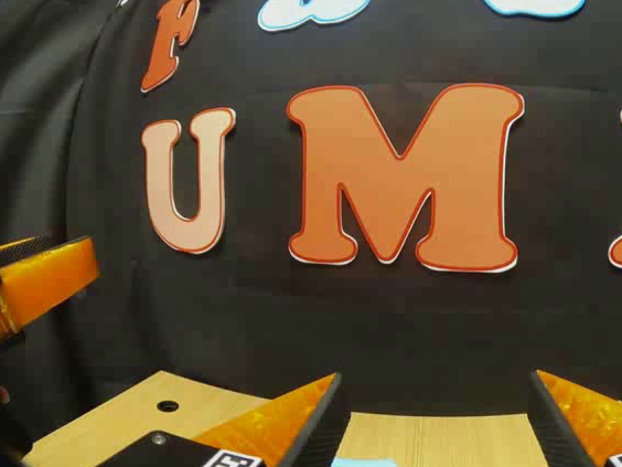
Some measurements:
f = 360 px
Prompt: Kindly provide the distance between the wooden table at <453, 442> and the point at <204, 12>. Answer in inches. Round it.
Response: It comes to 43 in.

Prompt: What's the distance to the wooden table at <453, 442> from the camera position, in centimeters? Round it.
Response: 48 cm.

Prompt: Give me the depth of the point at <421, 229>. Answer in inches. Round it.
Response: The point at <421, 229> sits about 20 in away.

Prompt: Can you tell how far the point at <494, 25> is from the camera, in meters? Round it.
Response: The camera is 0.42 m from the point at <494, 25>.

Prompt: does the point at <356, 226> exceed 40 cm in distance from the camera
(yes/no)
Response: yes

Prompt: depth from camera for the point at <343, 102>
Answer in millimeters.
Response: Estimated at 517 mm.

